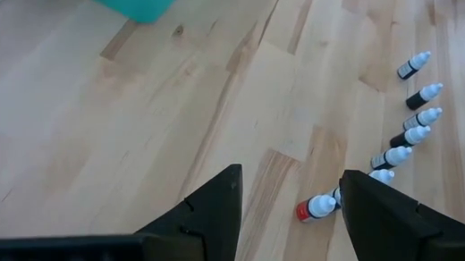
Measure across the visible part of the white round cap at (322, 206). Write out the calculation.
True size ~ 2.1 cm
Opposite edges: (309, 206), (334, 206)
Size in the image = 334 - 309 = 25 px
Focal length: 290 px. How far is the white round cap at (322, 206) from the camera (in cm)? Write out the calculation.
Distance = focal length * true size / size in the image = 290 * 2.1 / 25 = 24.4 cm
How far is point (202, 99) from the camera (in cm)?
28.1
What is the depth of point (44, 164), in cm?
21.2
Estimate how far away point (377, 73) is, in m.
0.388
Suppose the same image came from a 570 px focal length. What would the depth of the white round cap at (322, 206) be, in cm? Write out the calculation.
Distance = focal length * true size / size in the image = 570 * 2.1 / 25 = 47.9 cm
